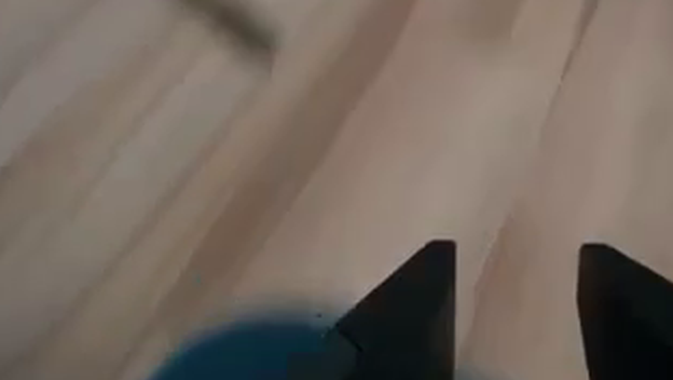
- What is the depth value of the spot at (501,204)? Round it.
- Estimated at 16 inches.
- Please tell me the depth of the spot at (275,22) as seen from the camera. Round it.
- It's 16 inches away.
- What is the distance between the camera and the spot at (251,154)? Round it.
- The camera is 15 inches from the spot at (251,154).
- Checking: how far is the spot at (85,186) from my camera right now? Round it.
- The camera is 14 inches from the spot at (85,186).
